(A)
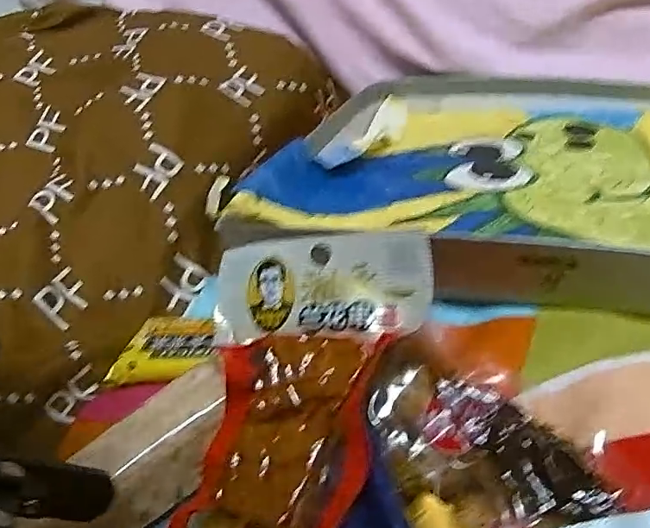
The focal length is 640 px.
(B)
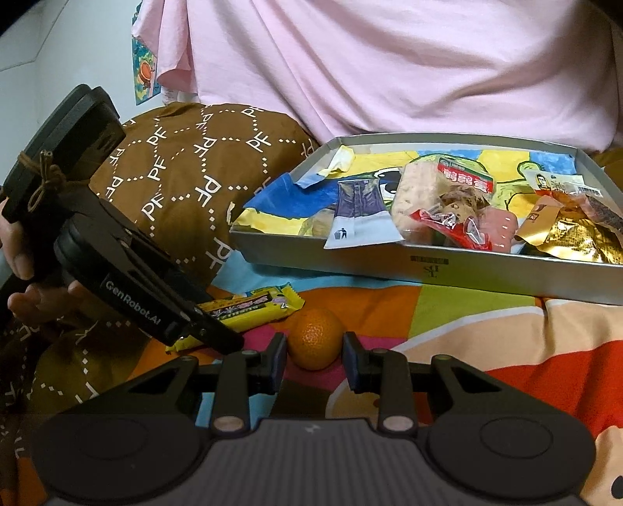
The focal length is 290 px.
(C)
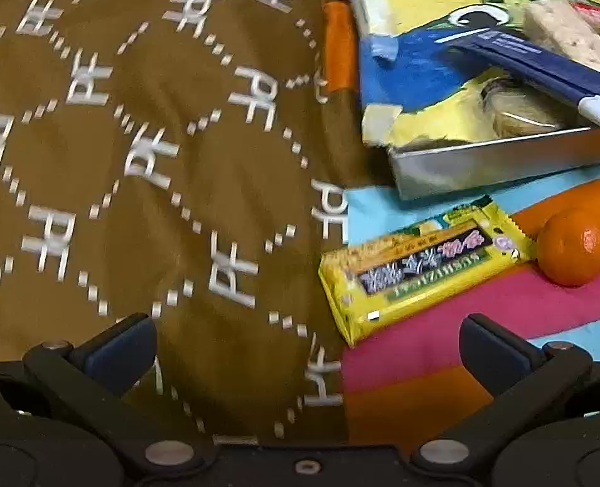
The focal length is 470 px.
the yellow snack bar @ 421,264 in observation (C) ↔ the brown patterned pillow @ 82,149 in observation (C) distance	19 cm
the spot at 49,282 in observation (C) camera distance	21 cm
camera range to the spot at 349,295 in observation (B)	20 cm
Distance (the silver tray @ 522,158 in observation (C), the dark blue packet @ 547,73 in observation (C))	6 cm
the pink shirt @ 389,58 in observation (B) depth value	33 cm
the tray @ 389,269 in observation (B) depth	19 cm
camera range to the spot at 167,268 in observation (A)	37 cm
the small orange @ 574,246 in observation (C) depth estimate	19 cm
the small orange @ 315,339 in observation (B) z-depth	14 cm
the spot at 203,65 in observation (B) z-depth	42 cm
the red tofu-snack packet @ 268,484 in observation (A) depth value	20 cm
